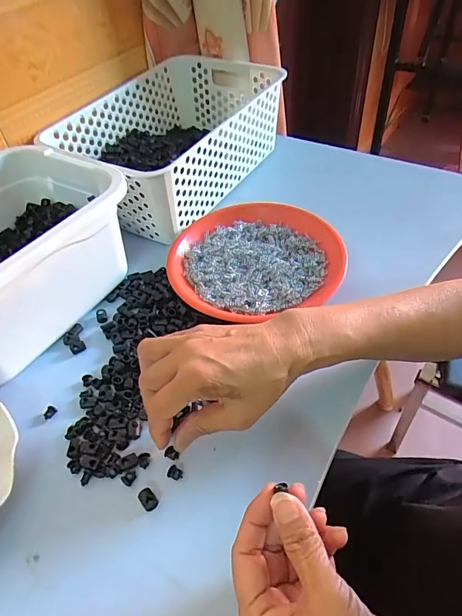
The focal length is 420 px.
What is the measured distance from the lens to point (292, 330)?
1.071 feet

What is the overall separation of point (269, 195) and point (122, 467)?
1.559 ft

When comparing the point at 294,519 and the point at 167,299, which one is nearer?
the point at 294,519

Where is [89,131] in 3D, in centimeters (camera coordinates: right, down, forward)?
(-19.1, -23.8, 57.1)

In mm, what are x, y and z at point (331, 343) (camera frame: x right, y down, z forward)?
(76, 27, 323)

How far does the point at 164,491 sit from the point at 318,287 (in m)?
0.249

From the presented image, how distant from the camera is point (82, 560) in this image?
29.9 centimetres

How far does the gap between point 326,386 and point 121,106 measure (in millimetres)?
484

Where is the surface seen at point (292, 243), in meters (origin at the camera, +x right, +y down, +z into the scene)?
(0.073, -0.077, 0.501)

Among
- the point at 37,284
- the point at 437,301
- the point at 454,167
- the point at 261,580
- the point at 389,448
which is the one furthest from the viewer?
the point at 454,167

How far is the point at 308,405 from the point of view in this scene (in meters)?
0.370

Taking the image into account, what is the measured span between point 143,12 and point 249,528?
0.640 meters

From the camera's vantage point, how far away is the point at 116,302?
0.472 metres

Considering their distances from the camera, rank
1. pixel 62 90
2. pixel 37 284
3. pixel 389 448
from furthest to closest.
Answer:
pixel 389 448, pixel 62 90, pixel 37 284

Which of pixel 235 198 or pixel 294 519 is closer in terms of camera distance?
pixel 294 519

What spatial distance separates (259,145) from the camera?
23.72 inches

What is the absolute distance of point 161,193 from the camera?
0.466 meters

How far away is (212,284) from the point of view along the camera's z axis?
1.516 feet

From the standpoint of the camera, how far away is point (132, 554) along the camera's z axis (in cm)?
29.9

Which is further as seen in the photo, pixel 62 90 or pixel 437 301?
pixel 62 90

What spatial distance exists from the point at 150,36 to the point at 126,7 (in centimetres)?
4.9

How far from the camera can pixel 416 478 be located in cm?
47.9

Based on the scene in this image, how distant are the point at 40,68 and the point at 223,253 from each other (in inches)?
12.17
